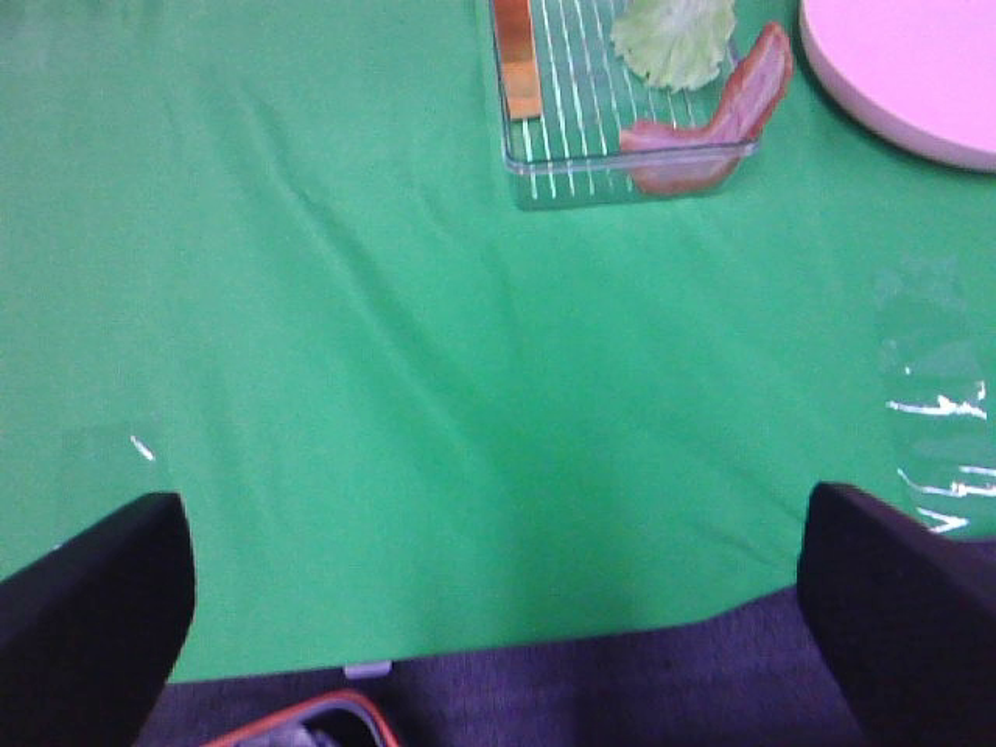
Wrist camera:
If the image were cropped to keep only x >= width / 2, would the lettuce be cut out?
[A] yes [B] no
B

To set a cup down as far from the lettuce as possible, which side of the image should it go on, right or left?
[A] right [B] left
B

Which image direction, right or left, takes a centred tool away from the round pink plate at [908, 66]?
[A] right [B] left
B

